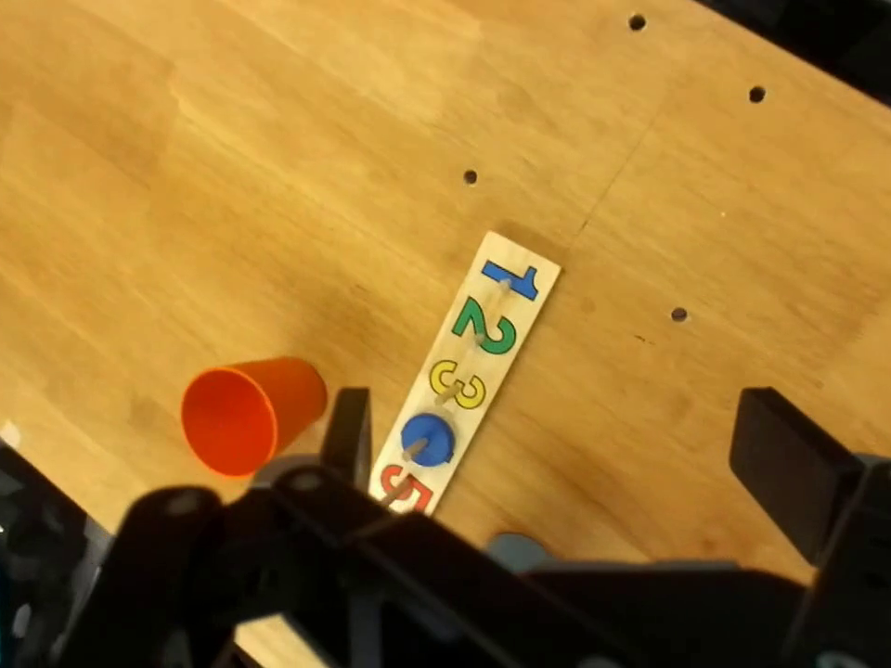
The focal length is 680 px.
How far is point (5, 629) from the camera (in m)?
1.013
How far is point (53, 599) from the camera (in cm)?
106.3
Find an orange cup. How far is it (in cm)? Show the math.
Position in the image: (237, 406)
Edge pixels: (193, 450), (303, 361)
Size in pixels = √((303 - 193)² + (450 - 361)²) = 141 px
Physical size ≈ 9.8 cm
Depth = focal length · physical size / size in pixels = 680 · 9.8 / 141 = 47.3 cm
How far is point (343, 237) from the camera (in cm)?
48.7
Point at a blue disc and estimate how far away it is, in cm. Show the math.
Position in the image: (427, 428)
Edge pixels: (401, 439), (454, 439)
Size in pixels = 454 - 401 = 53 px
Physical size ≈ 3.9 cm
Depth = focal length · physical size / size in pixels = 680 · 3.9 / 53 = 50.0 cm
